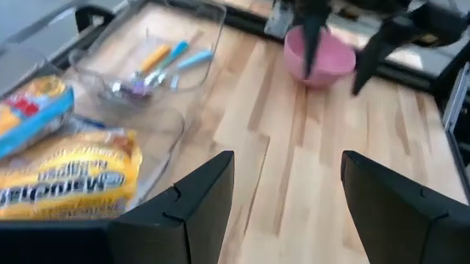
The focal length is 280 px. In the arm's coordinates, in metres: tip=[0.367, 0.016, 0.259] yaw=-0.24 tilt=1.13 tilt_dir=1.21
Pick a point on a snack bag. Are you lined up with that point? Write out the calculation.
Snack bag: pixel (31, 113)
Going straight down, the gripper lands: below the picture
Offset right in the picture ~ -0.218 m
Offset up in the picture ~ 0.131 m
Picture right, in the arm's axes = (cos(yaw), sin(yaw)) = (cos(-0.24), sin(-0.24)) = (0.971, -0.238)
Picture up, in the arm's axes = (-sin(yaw), cos(yaw)) = (0.238, 0.971)
Move = offset right * picture right + offset up * picture up = -0.218 * (0.971, -0.238) + 0.131 * (0.238, 0.971) = (-0.180, 0.179) m
Goal = tip + move = (0.367, 0.016) + (-0.180, 0.179) = (0.187, 0.195) m
Length of the move = sqrt((-0.180)**2 + 0.179**2) = 0.254 m
Lined up (within 0.02 m)? 0.254 >= 0.02, so no
